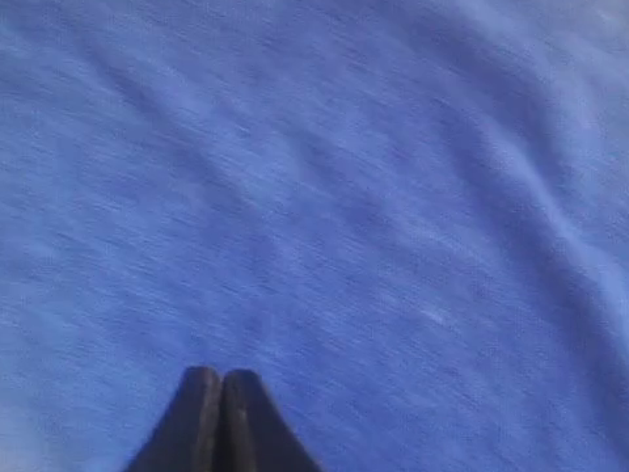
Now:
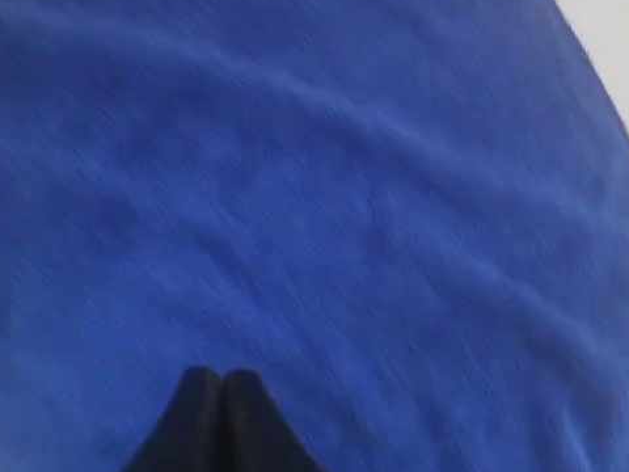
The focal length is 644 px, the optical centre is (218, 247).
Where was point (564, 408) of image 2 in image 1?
[488, 123]
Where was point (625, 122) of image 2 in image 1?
out of view
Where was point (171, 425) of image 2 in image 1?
on the gripper
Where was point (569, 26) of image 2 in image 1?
out of view
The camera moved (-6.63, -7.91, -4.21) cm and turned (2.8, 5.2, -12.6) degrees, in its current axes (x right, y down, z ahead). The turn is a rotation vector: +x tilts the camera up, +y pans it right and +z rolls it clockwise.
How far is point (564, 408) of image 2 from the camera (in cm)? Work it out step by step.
In image 1: (488, 123)
Lens distortion: small
Corrected for the turn = (488, 123) rotated by (-2.8, -5.2, 12.6) degrees = (437, 212)
Shift in y = 212 - 408 = -196 px
Pixels from centre = 212 - 247 = -35 px
Depth = (focal length * move down - pixels from centre * move ahead) / shift = (644 * (-7.91) - (-35) * (-4.21)) / (-196) = (-5094.04 - 147.35) / (-196) = -5241.39 / (-196) = 26.7 cm
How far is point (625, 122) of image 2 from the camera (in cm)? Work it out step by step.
In image 1: out of view, so can't triangulate
Depth by eye ≈ 27.7 cm
